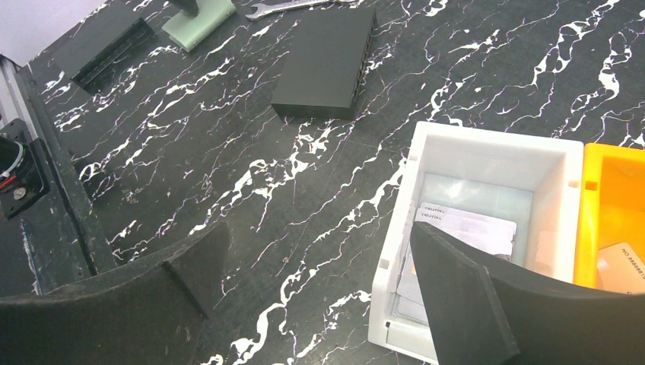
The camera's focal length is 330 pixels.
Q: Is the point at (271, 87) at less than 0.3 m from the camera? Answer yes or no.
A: no
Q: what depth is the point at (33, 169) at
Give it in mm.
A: 499
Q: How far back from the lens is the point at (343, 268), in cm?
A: 32.3
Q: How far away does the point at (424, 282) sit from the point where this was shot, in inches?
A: 5.1
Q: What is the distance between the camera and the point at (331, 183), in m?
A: 0.364
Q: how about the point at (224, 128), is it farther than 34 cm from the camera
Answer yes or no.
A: yes
